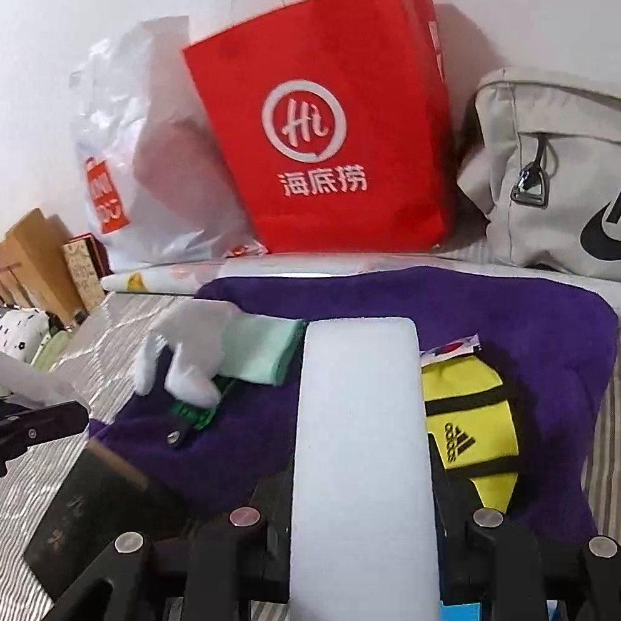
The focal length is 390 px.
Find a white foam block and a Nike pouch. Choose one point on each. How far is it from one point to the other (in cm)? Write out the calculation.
White foam block: pixel (364, 565), depth ≈ 6.8 cm
Nike pouch: pixel (586, 179), depth ≈ 24.8 cm
Difference in the image plane ≈ 24.7 cm
Depth difference = 24.8 - 6.8 = 18.0 cm
Distance = √(difference in the image plane² + depth difference²) = √(24.7² + 18.0²) = 30.6 cm
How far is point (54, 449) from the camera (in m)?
0.312
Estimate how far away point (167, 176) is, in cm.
36.3
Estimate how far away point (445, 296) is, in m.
0.290
